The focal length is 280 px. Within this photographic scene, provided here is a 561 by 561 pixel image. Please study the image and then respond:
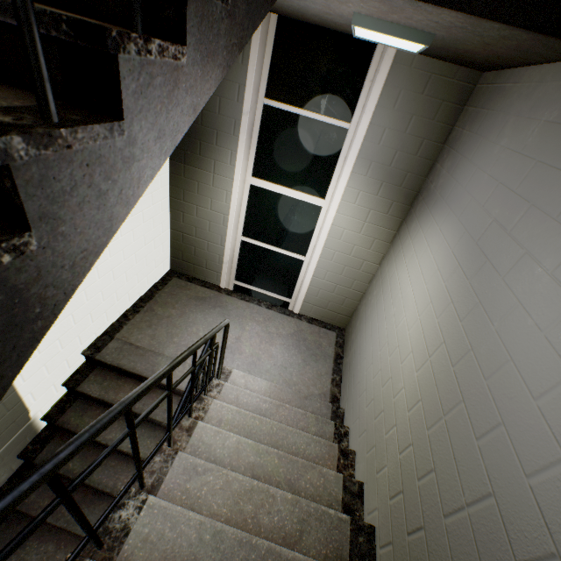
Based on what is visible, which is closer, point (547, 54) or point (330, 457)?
point (547, 54)

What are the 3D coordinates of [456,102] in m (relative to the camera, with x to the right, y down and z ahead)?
(1.64, -1.66, 2.62)

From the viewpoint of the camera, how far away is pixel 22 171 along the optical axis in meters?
0.51

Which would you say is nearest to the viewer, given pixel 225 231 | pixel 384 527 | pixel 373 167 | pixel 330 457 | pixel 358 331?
pixel 384 527

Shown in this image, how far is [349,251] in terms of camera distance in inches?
146

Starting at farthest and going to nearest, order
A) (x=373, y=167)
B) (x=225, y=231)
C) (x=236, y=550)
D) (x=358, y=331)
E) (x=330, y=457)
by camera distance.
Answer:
(x=225, y=231) > (x=358, y=331) > (x=373, y=167) > (x=330, y=457) > (x=236, y=550)

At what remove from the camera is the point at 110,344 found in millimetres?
3312

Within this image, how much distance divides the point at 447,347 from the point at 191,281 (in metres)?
3.74

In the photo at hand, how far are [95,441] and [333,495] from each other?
98.5 inches

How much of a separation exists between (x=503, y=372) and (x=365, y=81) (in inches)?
114

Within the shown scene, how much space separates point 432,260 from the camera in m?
2.22

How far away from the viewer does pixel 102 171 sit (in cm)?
69

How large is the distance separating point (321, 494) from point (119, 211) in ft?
7.31

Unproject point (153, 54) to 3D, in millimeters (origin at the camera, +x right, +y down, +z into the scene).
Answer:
(-328, -585, 727)

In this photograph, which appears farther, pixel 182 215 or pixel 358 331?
pixel 182 215

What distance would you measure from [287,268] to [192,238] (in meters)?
1.50

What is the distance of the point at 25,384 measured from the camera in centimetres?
256

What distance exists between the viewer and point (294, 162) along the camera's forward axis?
3.43 m

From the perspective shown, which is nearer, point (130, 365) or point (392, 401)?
point (392, 401)

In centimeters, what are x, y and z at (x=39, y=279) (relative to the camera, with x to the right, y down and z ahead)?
(-53, 0, 62)

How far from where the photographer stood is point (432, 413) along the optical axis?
158 cm

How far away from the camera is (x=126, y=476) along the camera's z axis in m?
2.80

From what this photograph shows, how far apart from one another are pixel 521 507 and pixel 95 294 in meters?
3.60
